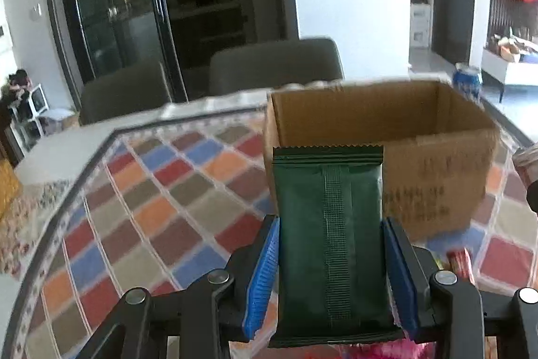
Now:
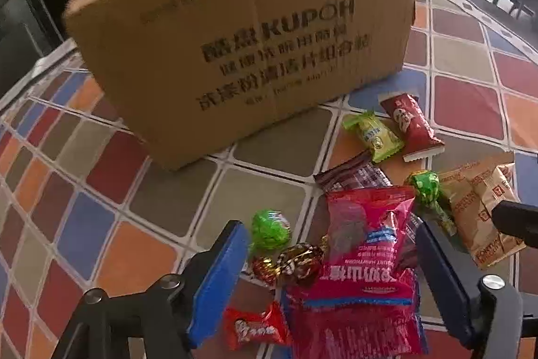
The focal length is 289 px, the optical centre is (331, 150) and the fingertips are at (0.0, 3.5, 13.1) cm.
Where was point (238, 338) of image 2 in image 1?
out of view
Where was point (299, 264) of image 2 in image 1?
[364, 341]
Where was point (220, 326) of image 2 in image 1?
out of view
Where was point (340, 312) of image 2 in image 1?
out of view
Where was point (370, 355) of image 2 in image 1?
out of view
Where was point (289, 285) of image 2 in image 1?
[353, 352]
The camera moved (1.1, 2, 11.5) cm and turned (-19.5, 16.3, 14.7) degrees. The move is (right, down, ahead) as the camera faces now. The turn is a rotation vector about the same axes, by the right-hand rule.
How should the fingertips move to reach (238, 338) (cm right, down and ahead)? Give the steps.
Match in image 1: out of view, so can't triangulate
Depth ~ 13.6 cm
Right of the camera ~ -5.4 cm
Down from the camera ~ 11.0 cm
From the fingertips = (right, down, depth) - fingertips = (-5.4, 11.0, 13.6) - (0.0, 3.5, 13.1) = (-5.4, 7.5, 0.5) cm
If I closed now, would that point be between the fingertips? no
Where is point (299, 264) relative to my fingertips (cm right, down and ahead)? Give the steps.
Match in image 1: (364, 341)
Lens distortion: too large to triangulate
Depth ~ 15.6 cm
Right of the camera ~ -1.8 cm
Down from the camera ~ 6.5 cm
From the fingertips = (right, down, depth) - fingertips = (-1.8, 6.5, 15.6) - (0.0, 3.5, 13.1) = (-1.8, 3.0, 2.5) cm
If I closed now, would that point be between the fingertips? no
